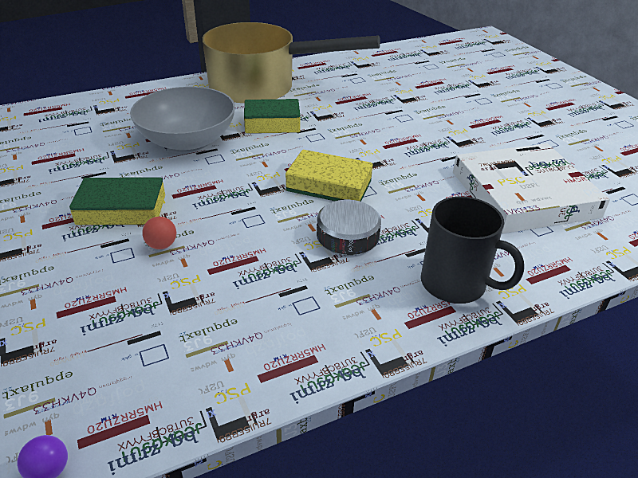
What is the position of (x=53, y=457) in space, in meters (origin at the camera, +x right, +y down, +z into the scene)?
(-0.226, 0.186, 0.490)

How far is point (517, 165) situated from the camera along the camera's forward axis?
86.8 cm

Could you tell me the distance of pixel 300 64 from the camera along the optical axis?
1.23 m

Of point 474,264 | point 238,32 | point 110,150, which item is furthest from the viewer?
point 238,32

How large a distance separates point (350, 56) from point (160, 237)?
28.66 inches

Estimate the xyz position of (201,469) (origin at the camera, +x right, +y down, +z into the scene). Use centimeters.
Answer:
(-11.0, 21.6, 53.9)

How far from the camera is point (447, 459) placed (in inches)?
53.04

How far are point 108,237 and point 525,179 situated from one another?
59.4cm

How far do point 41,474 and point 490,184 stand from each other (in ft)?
2.14

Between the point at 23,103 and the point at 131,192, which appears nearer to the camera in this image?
the point at 131,192

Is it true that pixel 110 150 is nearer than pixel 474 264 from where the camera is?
No

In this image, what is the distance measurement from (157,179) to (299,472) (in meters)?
0.81

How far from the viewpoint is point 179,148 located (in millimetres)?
918

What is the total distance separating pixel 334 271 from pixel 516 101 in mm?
613

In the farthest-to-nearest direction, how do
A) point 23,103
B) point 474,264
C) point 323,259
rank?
point 23,103 > point 323,259 > point 474,264

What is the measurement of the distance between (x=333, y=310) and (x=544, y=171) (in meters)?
0.41

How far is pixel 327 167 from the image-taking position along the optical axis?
2.804 feet

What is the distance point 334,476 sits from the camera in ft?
4.30

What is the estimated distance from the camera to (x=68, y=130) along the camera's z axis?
99.2cm

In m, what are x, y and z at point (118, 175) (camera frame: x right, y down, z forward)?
(-0.309, -0.098, 0.886)

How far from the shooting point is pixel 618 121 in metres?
1.06

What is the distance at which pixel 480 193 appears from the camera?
83.3 cm

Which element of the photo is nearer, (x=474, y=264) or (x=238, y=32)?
(x=474, y=264)
